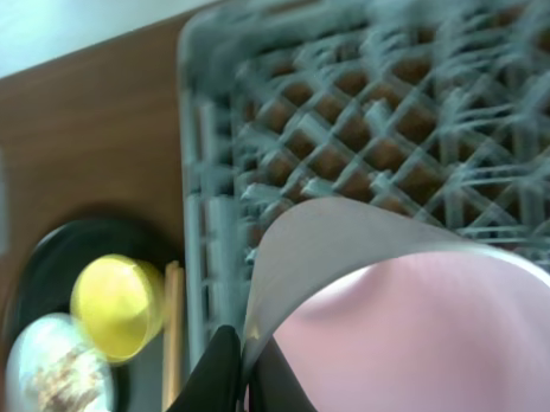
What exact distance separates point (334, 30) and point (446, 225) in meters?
0.218

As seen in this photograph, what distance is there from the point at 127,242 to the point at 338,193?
280 mm

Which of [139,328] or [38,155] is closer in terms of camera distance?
[139,328]

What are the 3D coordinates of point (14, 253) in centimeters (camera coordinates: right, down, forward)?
(-40.5, 7.5, 56.4)

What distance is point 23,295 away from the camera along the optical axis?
0.538 m

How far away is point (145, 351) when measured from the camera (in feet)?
1.536

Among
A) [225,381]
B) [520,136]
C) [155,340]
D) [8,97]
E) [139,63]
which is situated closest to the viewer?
[225,381]

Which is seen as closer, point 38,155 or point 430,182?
point 430,182

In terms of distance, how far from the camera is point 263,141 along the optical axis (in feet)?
1.402

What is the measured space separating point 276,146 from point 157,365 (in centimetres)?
30.1

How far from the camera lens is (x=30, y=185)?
22.38 inches

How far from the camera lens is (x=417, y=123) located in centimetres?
38.2

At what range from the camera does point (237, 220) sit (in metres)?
0.408

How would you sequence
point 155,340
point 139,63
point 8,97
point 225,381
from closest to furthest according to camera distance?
point 225,381 < point 155,340 < point 139,63 < point 8,97

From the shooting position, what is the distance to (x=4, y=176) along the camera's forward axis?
589mm

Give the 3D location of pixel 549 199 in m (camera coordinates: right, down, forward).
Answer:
(0.229, -0.006, 0.340)

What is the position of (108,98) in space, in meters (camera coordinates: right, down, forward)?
(-0.241, -0.155, 0.537)

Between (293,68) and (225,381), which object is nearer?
(225,381)

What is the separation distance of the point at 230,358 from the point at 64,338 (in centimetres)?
53.5

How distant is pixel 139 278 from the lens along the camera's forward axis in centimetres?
45.5

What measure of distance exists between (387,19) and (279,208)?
0.692ft

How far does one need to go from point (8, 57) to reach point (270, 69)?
0.429 metres

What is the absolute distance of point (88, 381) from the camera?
482 mm
